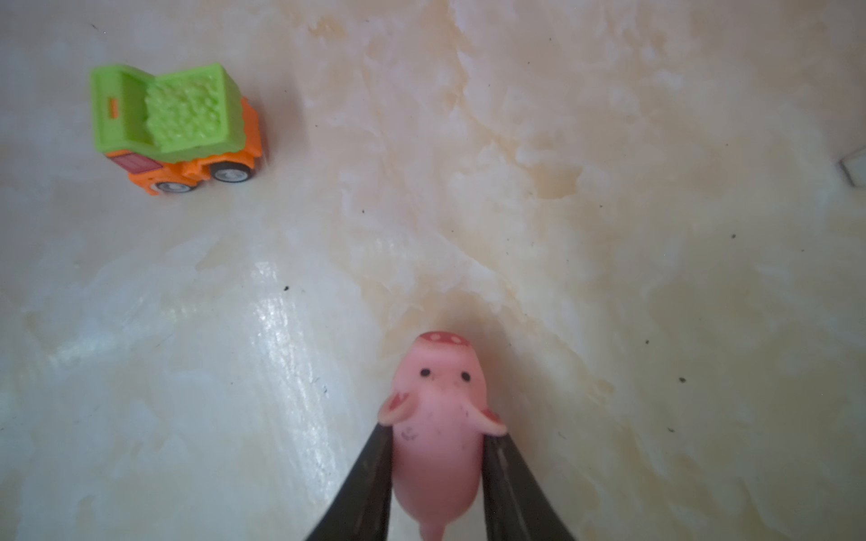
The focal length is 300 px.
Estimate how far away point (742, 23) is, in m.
0.13
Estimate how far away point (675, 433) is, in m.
0.11
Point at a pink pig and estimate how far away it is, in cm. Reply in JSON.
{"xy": [434, 408], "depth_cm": 7.8}
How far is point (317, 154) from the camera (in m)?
0.12
